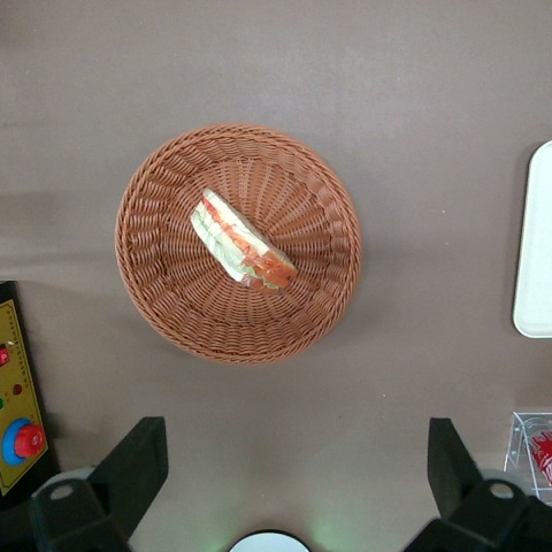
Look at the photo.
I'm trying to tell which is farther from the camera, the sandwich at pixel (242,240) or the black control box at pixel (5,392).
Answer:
The black control box
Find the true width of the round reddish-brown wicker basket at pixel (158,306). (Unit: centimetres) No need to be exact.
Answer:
29 centimetres
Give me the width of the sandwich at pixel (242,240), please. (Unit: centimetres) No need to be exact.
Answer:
6 centimetres
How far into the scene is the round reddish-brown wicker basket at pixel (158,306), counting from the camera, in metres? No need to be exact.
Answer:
0.56 metres
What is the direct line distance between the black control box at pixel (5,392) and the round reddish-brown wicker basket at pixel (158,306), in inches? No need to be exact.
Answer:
9 inches
